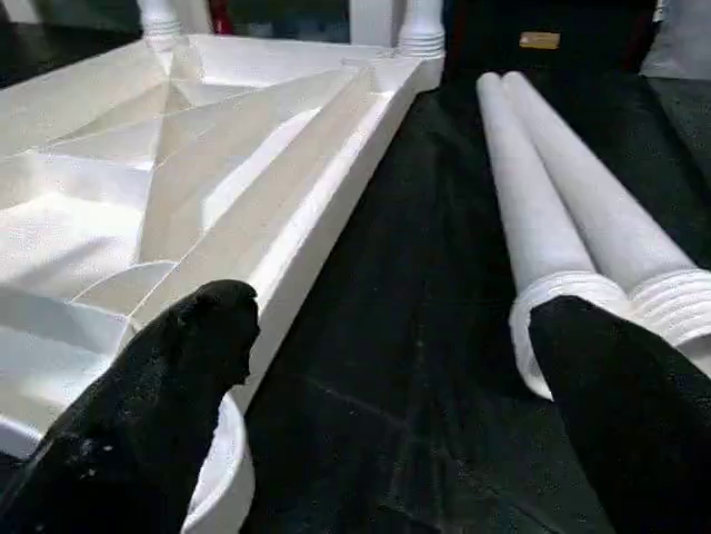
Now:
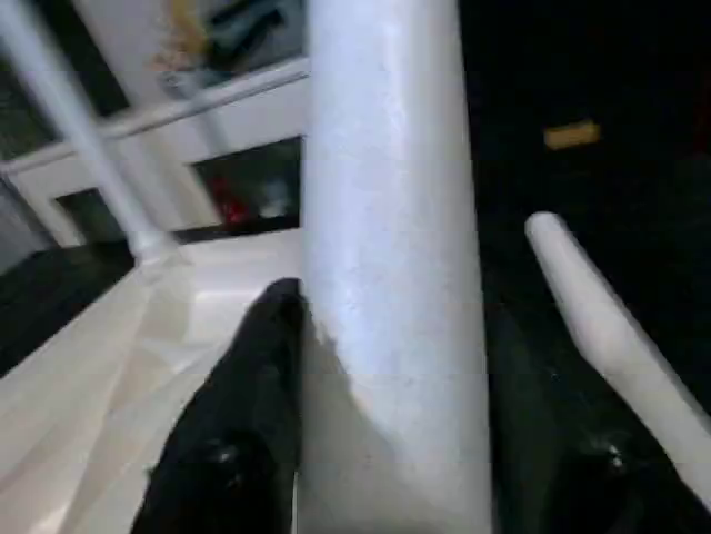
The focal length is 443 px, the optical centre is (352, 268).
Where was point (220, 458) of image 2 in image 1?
on the gripper
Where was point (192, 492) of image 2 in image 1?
on the gripper
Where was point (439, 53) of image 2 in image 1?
out of view
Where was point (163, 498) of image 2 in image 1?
on the gripper
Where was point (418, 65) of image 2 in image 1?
out of view
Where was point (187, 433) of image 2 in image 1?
on the gripper
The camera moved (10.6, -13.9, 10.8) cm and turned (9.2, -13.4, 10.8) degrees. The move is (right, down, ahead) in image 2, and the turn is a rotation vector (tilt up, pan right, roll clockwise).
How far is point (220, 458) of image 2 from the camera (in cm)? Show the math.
Same point in image 1: it moves with the camera, so can't triangulate
Depth by eye ~ 5.7 cm
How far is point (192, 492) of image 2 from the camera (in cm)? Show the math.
Same point in image 1: it moves with the camera, so can't triangulate
Depth by eye ~ 5.4 cm
